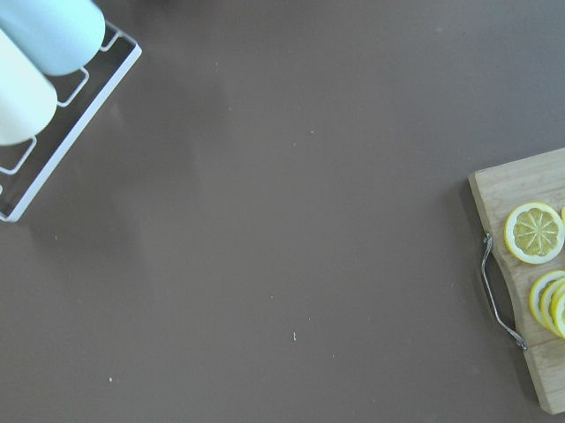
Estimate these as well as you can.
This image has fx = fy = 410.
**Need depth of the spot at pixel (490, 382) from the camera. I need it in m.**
~0.397 metres

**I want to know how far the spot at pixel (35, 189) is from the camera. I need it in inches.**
~16.5 inches

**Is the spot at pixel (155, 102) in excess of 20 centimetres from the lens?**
yes

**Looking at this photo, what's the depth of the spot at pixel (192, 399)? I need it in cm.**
~39.8 centimetres

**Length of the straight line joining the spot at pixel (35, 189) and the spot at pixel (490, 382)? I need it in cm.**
~49.3 centimetres

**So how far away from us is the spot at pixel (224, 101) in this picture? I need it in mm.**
~434 millimetres

